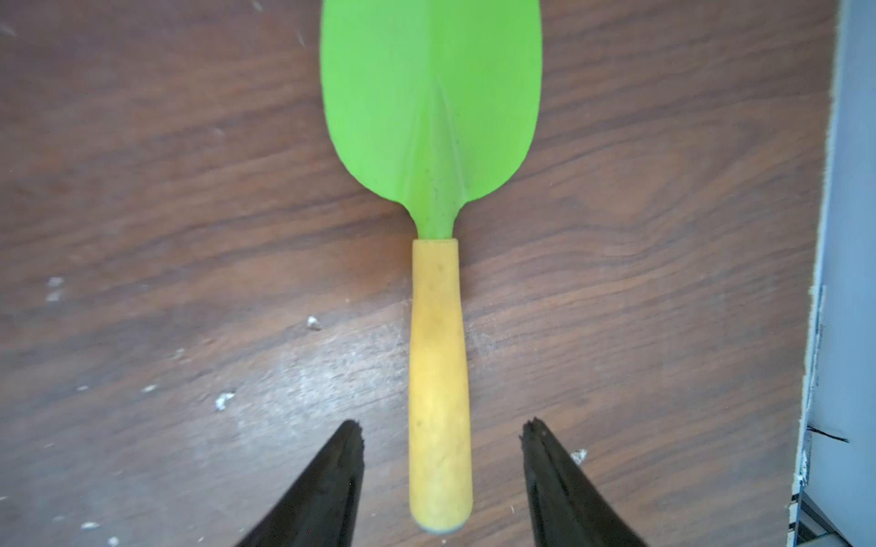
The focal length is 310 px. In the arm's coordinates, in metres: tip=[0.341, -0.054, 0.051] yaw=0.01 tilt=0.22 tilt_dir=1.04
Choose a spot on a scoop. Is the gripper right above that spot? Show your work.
Scoop: pixel (430, 69)
Spot straight below the gripper: (434, 411)
Error right in the picture ~ 0.000 m
Error up in the picture ~ 0.106 m
Picture right, in the arm's axes = (cos(yaw), sin(yaw)) = (cos(0.01), sin(0.01)) = (1.000, 0.010)
Picture up, in the arm's axes = (-sin(yaw), cos(yaw)) = (-0.010, 1.000)
Move = error right * picture right + error up * picture up = 0.000 * (1.000, 0.010) + 0.106 * (-0.010, 1.000) = (-0.001, 0.106) m
New position = tip + move = (0.341, -0.054) + (-0.001, 0.106) = (0.340, 0.052) m
Distance to move = sqrt((-0.001)**2 + 0.106**2) = 0.106 m
Lined up (within 0.02 m)? 0.106 >= 0.02, so no
